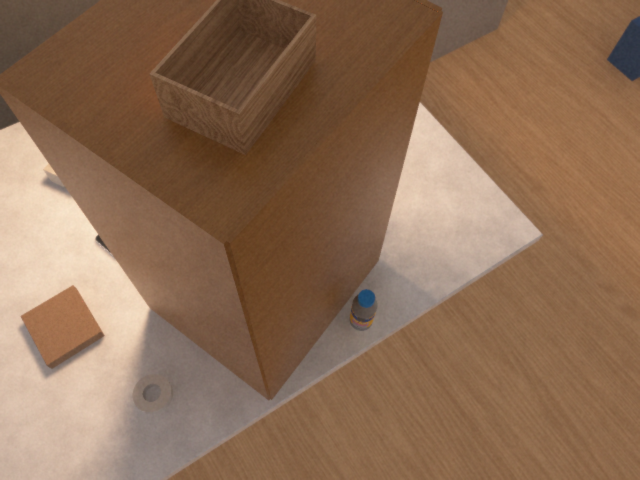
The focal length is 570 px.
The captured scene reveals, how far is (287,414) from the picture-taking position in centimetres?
166.3

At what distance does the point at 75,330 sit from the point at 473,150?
1565 mm

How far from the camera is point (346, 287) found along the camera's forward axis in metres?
1.022

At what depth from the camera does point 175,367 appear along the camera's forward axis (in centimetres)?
104.6

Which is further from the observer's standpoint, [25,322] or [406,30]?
[25,322]

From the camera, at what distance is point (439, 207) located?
1.217 m

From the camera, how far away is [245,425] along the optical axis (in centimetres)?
100.3

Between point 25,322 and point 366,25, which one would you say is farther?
point 25,322

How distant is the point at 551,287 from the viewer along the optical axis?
1.866 m

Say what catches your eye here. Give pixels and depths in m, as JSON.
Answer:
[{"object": "box", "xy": [62, 326], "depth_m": 1.053}, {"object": "bottle", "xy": [363, 310], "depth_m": 1.005}]

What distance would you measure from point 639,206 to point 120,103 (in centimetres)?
198.8

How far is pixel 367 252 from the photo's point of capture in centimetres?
100.4

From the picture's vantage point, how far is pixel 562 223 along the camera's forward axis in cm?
198.0

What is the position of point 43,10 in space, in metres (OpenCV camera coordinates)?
(-0.551, -0.458, 1.130)

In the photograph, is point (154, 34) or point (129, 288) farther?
point (129, 288)

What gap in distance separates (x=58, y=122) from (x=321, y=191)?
0.262 meters

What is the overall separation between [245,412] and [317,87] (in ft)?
2.166

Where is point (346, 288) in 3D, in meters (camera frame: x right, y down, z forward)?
(0.048, 0.088, 1.027)
